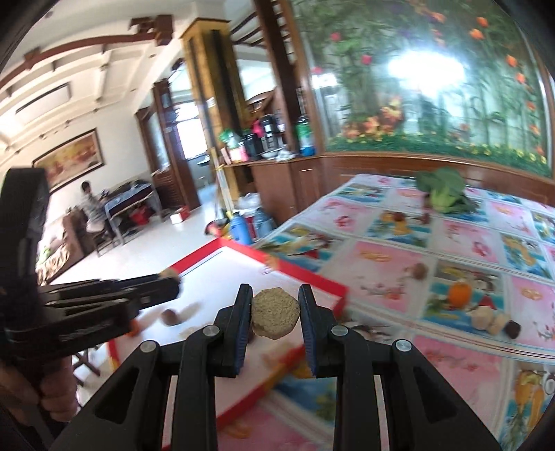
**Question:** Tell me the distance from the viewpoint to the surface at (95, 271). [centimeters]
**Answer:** Roughly 217.4 cm.

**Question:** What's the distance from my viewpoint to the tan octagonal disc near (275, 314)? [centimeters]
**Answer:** 10.9 cm, roughly.

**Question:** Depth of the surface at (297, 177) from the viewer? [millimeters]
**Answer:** I'd say 1547 mm.

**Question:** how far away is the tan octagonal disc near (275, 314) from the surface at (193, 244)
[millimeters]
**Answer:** Somewhere around 2369 mm.

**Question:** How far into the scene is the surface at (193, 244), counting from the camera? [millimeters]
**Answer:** It's roughly 2293 mm from the lens.

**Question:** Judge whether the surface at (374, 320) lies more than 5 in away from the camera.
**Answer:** Yes.

